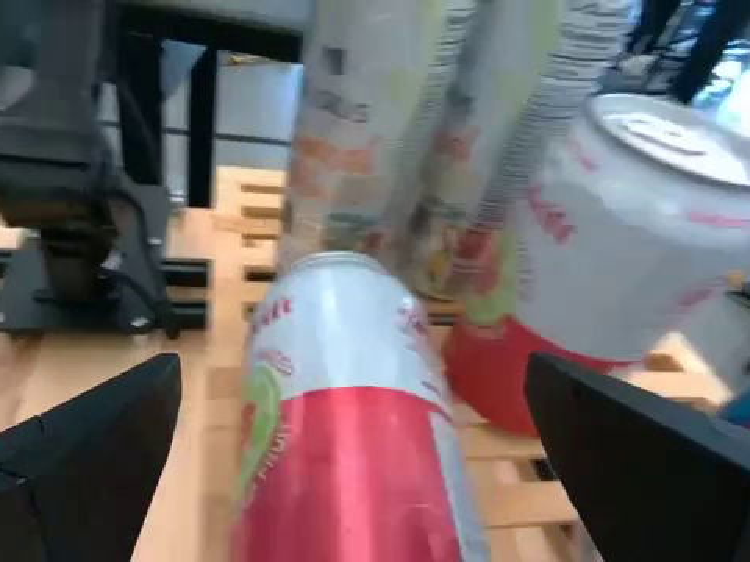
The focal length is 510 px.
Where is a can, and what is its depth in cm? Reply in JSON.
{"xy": [647, 208], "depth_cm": 13.4}
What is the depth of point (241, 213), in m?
0.290
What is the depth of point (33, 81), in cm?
33.1
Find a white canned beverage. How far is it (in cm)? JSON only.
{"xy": [383, 44], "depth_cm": 16.6}
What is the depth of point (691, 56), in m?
3.331
